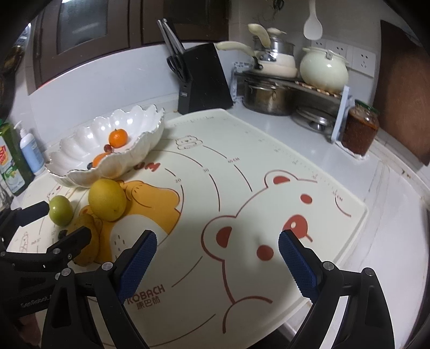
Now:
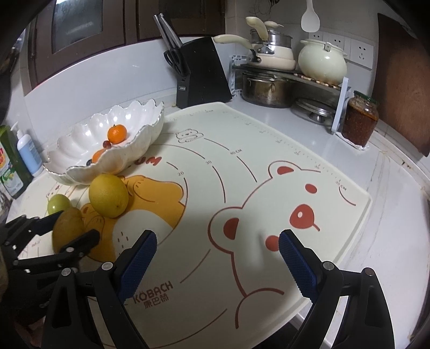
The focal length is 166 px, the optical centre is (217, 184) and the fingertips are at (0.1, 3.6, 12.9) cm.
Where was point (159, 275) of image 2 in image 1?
[152, 278]
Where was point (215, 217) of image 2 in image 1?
[209, 225]
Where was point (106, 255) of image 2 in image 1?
[104, 257]
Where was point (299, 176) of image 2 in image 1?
[295, 186]
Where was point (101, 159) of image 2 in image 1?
[101, 164]
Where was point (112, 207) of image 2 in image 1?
[110, 211]
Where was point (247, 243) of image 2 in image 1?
[238, 252]
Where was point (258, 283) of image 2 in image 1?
[247, 290]
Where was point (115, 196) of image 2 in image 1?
[114, 200]
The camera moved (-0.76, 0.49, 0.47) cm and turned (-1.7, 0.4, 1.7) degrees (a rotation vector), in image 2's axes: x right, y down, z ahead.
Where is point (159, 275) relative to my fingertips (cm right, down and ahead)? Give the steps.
In image 1: (152, 278)
Lens distortion: too large to triangulate
Estimated depth ≈ 14.0 cm
Right of the camera ≈ -5.7 cm
Down from the camera ≈ 8.9 cm
From the fingertips = (right, down, depth) − fingertips = (-5.7, 8.9, 14.0) − (0.1, 3.6, 12.9) = (-5.8, 5.3, 1.1) cm
If I closed now, would that point be between the fingertips? no
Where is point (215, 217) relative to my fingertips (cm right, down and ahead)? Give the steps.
In image 1: (209, 225)
Lens distortion: small
Without the rotation = (209, 225) rotated by (1.7, -0.4, -1.7) degrees = (209, 220)
Parallax in x = 209 − 215 = -6 px, too small to triangulate
Estimated depth ≈ 19.1 cm
Right of the camera = (x − centre x) × depth ÷ focal length = (215 − 217) × 19.1 ÷ 166 = -0.2 cm
Down from the camera = (y − centre y) × depth ÷ focal length = (217 − 184) × 19.1 ÷ 166 = 3.8 cm
From the fingertips = (right, down, depth) − fingertips = (-0.2, 3.8, 19.1) − (0.1, 3.6, 12.9) = (-0.3, 0.2, 6.2) cm
If I closed now, would that point be between the fingertips? no
